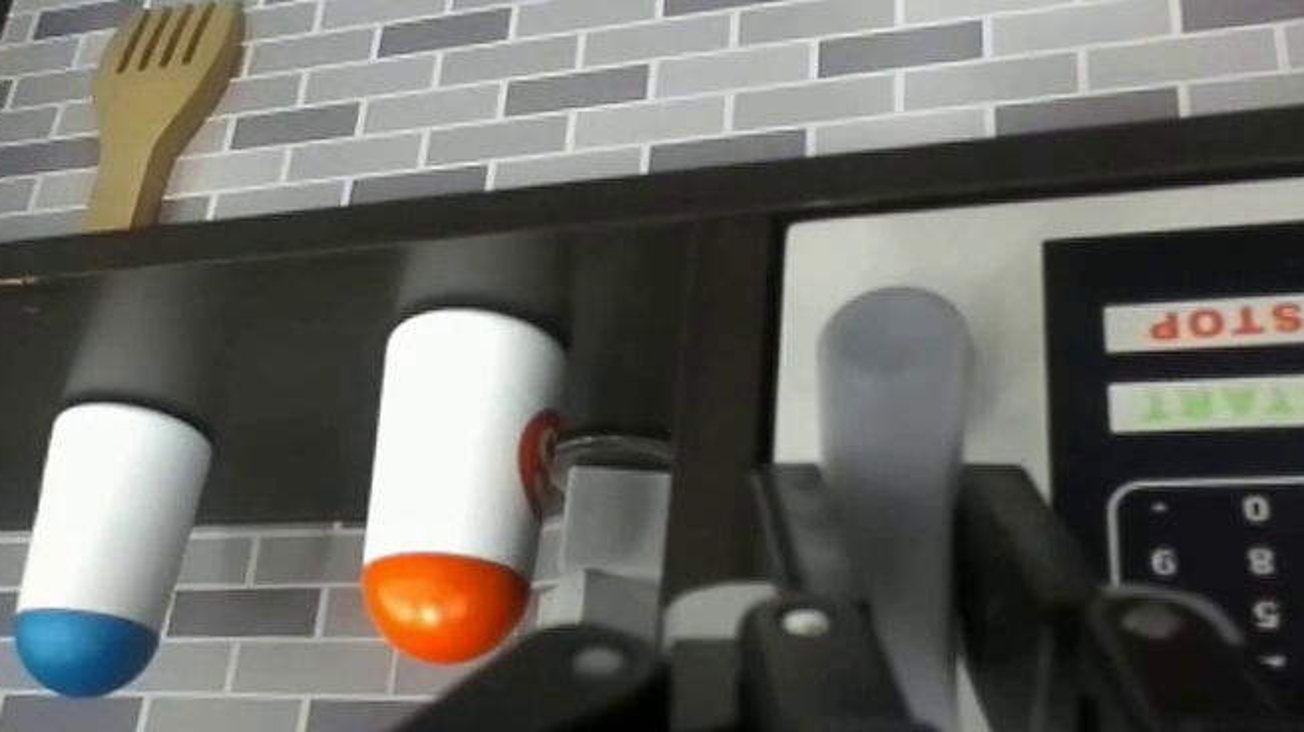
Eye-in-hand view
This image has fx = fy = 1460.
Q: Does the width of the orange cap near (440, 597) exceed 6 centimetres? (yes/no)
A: No
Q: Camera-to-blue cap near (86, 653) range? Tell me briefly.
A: 29.0 centimetres.
